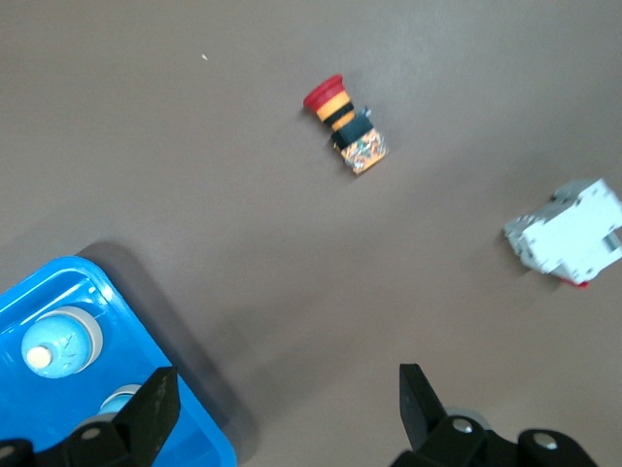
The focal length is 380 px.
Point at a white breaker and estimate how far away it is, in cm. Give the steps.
Position in the image: (569, 234)
Edges: (549, 199), (598, 272)
Size in pixels = √((598 − 549)² + (272 − 199)²) = 88 px
Real size ≈ 7.2 cm
Depth = focal length × real size / size in pixels = 380 × 7.2 / 88 = 31.1 cm
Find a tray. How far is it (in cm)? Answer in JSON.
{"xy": [126, 330], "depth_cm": 36.5}
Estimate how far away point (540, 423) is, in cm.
36.9
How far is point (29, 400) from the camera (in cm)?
37.7
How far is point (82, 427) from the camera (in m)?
0.104
